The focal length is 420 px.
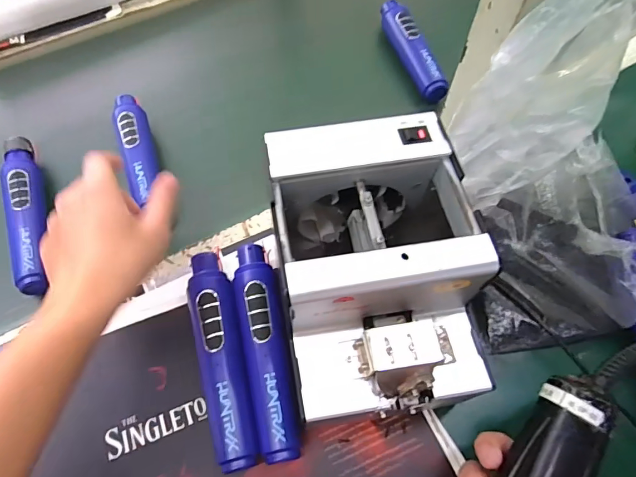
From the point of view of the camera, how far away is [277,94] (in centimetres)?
90.2

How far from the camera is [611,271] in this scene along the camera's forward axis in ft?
1.048

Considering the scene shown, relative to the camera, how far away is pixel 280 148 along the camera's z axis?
0.931ft

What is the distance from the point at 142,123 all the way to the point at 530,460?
466 millimetres

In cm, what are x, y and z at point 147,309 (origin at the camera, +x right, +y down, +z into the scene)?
(-15.8, 6.5, 37.6)

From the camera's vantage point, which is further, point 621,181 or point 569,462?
point 621,181

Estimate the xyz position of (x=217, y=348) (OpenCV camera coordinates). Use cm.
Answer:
(-8.2, 8.7, 33.3)

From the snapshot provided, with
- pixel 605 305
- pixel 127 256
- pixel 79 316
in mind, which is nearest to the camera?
pixel 79 316

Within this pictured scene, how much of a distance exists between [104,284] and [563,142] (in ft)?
1.105

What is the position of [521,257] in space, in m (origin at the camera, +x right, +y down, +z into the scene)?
(0.168, 0.016, 0.365)

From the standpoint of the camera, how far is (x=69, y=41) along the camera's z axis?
1.921 feet

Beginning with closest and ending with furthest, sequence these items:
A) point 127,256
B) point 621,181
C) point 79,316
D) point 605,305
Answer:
point 79,316 < point 127,256 < point 605,305 < point 621,181

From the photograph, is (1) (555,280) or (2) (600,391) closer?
(2) (600,391)

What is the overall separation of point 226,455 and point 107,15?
2.030 feet

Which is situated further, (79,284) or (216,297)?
(216,297)

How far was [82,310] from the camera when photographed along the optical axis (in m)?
0.251

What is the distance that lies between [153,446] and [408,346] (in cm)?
21.7

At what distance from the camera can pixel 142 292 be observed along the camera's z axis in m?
0.389

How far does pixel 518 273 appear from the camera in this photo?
1.237 ft

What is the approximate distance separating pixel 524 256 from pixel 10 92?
2.323 feet

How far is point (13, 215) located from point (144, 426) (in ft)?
0.814

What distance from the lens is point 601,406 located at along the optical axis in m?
0.258

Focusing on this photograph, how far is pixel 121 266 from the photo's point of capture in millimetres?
275
